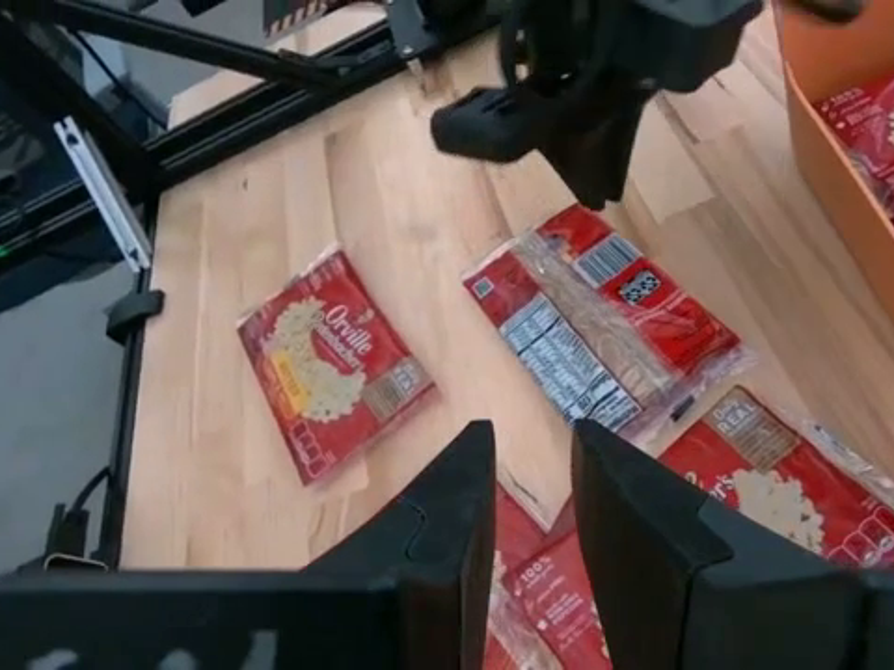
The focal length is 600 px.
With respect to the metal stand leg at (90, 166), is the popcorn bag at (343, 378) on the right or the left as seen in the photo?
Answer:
Right.
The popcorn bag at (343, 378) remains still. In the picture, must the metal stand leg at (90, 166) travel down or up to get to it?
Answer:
Down.
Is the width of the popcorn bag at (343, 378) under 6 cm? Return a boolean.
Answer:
False
